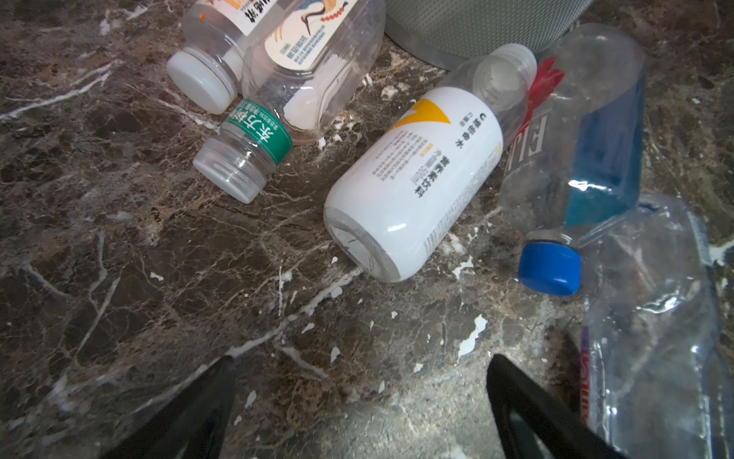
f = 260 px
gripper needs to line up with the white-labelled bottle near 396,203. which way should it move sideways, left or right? right
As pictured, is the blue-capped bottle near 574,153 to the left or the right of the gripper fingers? right
